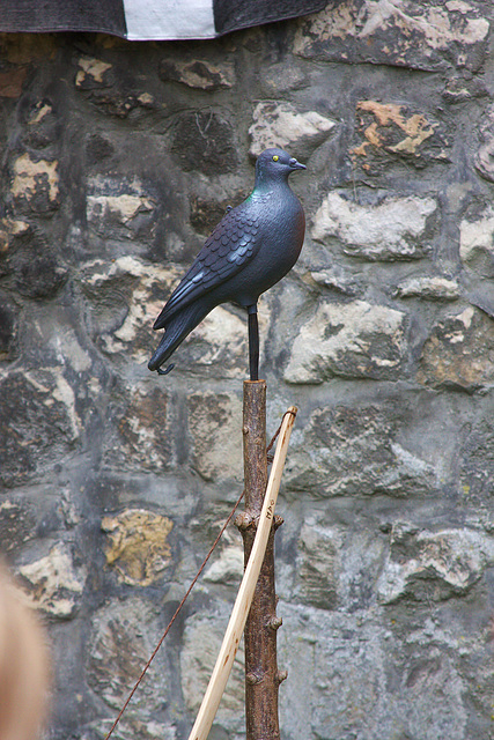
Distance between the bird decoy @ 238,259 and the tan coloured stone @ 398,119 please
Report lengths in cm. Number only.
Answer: 59.7
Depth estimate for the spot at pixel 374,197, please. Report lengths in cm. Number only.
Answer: 191.0
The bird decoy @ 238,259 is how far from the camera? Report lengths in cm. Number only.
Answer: 145.2
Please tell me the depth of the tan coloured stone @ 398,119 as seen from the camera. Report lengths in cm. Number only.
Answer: 188.1
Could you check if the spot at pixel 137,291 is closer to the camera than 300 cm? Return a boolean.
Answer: True
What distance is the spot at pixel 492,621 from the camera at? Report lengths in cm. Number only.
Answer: 191.1
